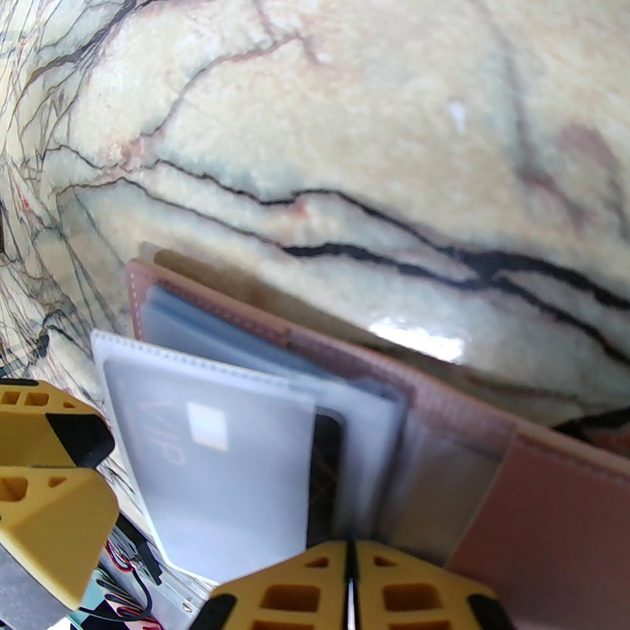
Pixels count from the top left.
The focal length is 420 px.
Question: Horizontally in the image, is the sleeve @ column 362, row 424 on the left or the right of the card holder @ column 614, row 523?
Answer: left

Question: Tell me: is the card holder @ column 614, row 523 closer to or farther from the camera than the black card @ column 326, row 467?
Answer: closer

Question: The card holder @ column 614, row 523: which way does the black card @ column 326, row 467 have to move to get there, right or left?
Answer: right

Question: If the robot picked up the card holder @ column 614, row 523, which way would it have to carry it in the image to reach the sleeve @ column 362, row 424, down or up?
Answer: up

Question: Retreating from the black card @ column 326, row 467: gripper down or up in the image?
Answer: down

